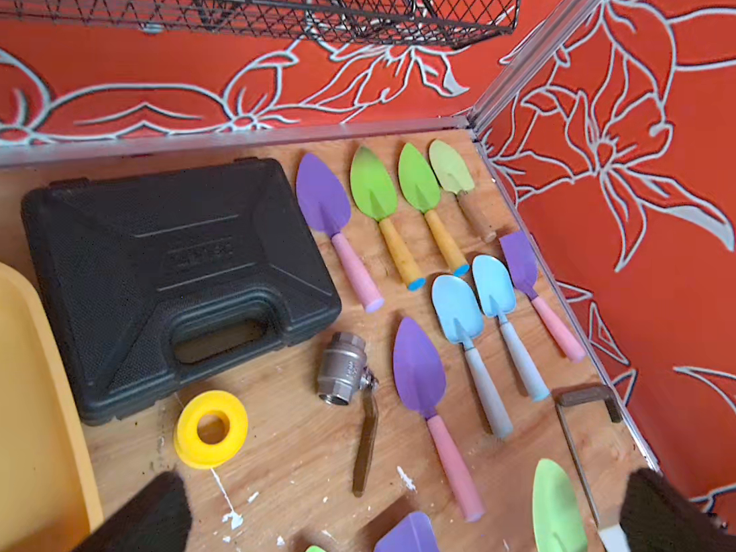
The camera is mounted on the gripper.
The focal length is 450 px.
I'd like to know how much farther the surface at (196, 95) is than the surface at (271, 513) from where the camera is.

roughly 8.5 cm

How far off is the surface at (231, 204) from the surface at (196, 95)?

roughly 15.1 cm

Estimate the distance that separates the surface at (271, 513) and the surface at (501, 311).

roughly 37.9 cm

